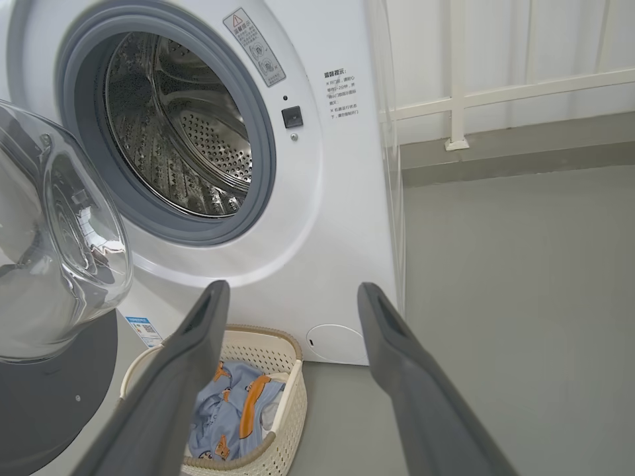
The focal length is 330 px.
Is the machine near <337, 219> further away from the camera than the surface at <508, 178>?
No.

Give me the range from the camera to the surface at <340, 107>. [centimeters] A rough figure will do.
About 32 cm.

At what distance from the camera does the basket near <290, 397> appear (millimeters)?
About 411 mm.

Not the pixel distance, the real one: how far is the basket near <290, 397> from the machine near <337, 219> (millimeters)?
About 235 mm.

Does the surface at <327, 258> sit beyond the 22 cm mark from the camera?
Yes.

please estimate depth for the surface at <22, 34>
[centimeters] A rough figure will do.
About 36 cm.

